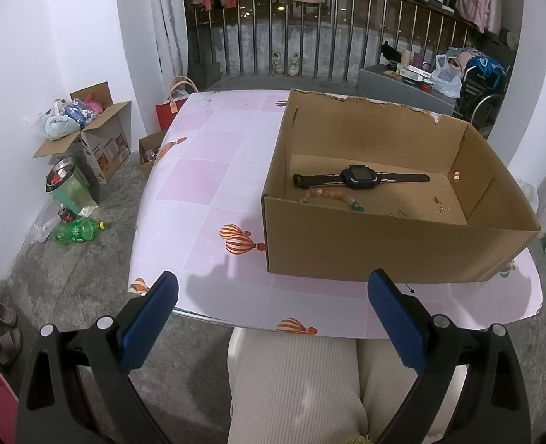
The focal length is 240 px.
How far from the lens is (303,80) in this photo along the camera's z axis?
6.368 feet

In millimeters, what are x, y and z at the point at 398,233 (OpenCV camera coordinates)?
(97, 10, 167)

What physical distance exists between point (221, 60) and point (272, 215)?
247.9 cm

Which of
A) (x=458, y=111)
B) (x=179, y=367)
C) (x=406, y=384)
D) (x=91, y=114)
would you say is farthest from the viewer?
(x=458, y=111)

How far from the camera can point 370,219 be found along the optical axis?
159 millimetres

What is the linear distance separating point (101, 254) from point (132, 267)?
745 millimetres

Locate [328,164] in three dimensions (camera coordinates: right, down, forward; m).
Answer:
(0.088, -0.091, 0.361)

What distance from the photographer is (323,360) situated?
20.3 centimetres

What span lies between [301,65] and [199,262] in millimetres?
2307

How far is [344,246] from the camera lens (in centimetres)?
19.0

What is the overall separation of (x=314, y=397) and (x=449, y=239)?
18.9cm

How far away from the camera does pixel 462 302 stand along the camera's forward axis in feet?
0.675

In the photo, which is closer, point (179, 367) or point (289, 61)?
point (179, 367)

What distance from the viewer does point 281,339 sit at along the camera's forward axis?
218 mm

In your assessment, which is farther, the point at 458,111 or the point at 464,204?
the point at 458,111

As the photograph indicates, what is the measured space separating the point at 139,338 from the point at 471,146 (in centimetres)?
43.5

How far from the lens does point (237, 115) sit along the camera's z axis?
476 millimetres

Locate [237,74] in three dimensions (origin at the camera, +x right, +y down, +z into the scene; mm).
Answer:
(-372, -1498, 2075)

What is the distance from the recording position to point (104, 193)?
1.003 meters

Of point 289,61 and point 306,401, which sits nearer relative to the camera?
point 306,401

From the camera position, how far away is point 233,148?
394 millimetres

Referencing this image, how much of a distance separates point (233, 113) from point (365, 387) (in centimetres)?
54.2

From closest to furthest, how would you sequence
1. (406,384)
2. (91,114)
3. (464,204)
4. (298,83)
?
(406,384)
(464,204)
(91,114)
(298,83)
